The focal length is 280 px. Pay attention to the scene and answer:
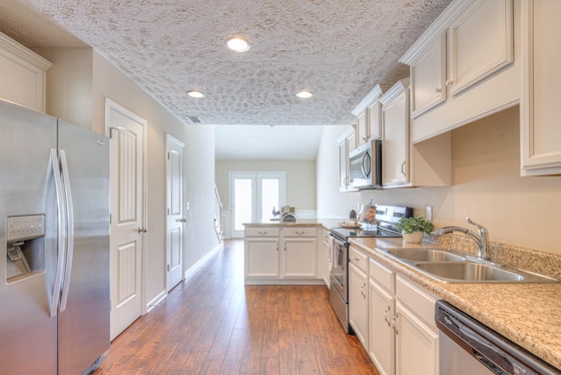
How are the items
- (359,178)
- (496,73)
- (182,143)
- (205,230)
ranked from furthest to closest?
(205,230) → (182,143) → (359,178) → (496,73)

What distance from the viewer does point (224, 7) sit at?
164 cm

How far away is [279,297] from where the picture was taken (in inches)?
133

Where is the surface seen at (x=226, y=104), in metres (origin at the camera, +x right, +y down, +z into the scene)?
(-0.63, -0.97, 3.36)

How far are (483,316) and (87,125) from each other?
2555mm

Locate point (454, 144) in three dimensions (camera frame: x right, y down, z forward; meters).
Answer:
(1.22, -0.30, 1.99)

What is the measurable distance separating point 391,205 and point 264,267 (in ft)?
6.00

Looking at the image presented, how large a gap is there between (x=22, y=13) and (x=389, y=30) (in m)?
2.30

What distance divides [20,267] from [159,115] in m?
2.31

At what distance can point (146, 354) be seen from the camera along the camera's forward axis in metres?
2.15

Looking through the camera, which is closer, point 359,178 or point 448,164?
point 448,164

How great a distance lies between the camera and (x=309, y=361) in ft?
6.77

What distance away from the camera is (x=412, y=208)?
2560mm

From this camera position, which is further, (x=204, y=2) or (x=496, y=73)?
(x=204, y=2)

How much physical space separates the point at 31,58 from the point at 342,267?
2880mm

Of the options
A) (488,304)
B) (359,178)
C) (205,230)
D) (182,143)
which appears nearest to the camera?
(488,304)

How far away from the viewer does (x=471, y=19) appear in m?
1.36

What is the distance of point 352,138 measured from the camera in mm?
3585

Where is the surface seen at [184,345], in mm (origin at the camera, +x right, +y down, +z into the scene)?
(-787, 1298, 2291)

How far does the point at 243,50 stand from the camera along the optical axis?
6.87 feet

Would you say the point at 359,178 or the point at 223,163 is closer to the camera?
the point at 359,178

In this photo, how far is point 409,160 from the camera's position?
2.04 metres

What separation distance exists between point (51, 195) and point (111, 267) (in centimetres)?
103
